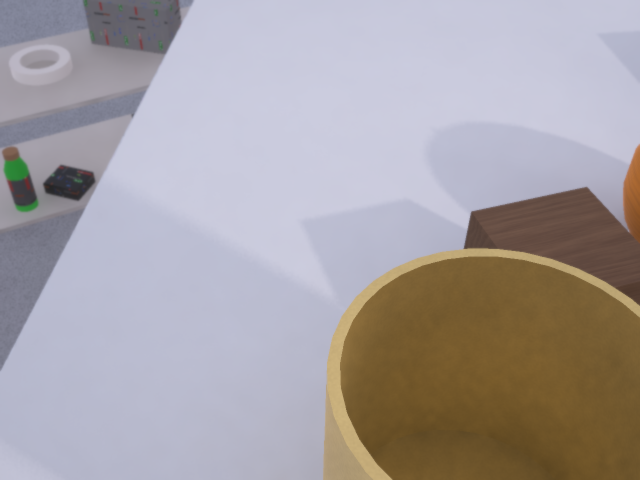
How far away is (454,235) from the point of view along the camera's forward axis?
33.6 centimetres

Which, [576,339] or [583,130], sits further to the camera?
[583,130]

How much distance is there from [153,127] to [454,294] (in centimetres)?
23.1

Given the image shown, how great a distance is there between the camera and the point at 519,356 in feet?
0.742

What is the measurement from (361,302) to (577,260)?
0.333 feet

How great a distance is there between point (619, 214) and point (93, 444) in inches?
9.68

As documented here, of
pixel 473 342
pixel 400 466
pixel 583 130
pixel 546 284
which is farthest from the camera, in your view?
pixel 583 130

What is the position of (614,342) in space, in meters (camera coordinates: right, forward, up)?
(0.077, 0.199, -0.027)

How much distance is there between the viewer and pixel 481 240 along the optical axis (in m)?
0.271

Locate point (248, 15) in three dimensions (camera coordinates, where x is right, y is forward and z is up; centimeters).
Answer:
(-4.6, 48.6, 14.3)

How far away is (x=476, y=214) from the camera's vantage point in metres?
0.273

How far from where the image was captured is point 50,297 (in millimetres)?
305

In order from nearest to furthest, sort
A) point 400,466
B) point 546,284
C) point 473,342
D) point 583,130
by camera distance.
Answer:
point 546,284
point 473,342
point 400,466
point 583,130

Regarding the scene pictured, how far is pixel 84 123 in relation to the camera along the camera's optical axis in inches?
71.08

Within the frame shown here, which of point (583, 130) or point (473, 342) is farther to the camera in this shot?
point (583, 130)

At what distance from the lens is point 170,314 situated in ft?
0.983

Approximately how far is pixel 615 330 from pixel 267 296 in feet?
0.484

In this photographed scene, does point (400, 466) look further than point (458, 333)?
Yes

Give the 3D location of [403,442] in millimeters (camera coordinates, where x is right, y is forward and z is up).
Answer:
(28, 254, -68)

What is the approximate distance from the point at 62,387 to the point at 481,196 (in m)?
0.201

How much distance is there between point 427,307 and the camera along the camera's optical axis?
0.213 meters

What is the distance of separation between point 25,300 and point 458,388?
1.287m

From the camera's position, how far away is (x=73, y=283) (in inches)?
12.25
